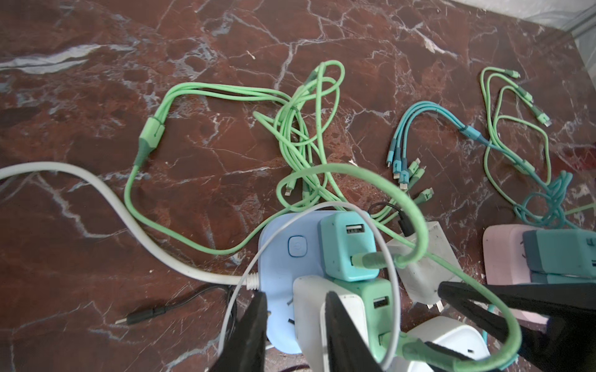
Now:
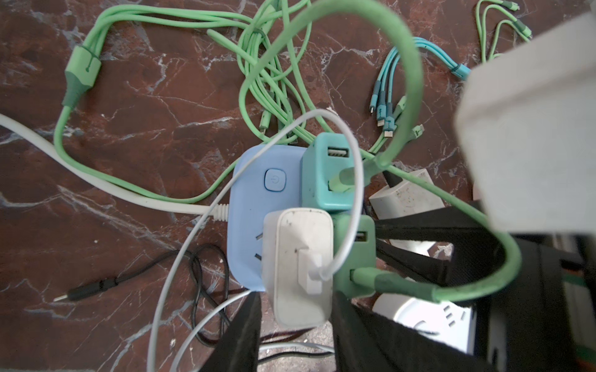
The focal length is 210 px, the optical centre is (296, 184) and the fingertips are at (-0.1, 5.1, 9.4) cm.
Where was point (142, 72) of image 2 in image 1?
[199, 127]
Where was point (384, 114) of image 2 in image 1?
[399, 168]
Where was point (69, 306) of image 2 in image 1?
[123, 329]
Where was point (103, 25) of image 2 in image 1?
[169, 99]
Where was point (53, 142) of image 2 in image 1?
[123, 195]
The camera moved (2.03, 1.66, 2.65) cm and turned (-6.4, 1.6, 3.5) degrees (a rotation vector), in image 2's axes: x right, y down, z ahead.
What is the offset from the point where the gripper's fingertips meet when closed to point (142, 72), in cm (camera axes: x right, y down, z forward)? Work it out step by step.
In image 1: (199, 127)
Lens distortion: small
Without the rotation = (199, 127) rotated by (6.4, -1.6, -3.5) degrees = (184, 107)
Parallax in x = 184 - 142 = 42 px
Pixels from centre = 184 - 296 = -112 px
Depth = (focal length * move right - pixels from centre * move ahead) / parallax = (210 * 2.03 - (-112) * 2.65) / 42 = (426.3 - (-296.8)) / 42 = 723.1 / 42 = 17.2 cm
Right of the camera: about -12.8 cm
Down from the camera: about -8.7 cm
Offset = (right, down, depth) - fingertips = (-12.8, -8.7, 17.2) - (-0.1, 5.1, 9.4) = (-12.7, -13.8, 7.8) cm
Between the fingers? no
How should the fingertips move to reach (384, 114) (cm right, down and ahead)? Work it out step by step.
In image 1: (399, 168)
Lens distortion: small, but non-square pixels can throw off triangulation
Depth by eye: about 21.6 cm
Right of the camera: about 9.0 cm
Down from the camera: about -6.8 cm
Offset = (right, down, depth) - fingertips = (9.0, -6.8, 21.6) - (-0.1, 5.1, 9.4) = (9.1, -11.9, 12.2) cm
Between the fingers? no
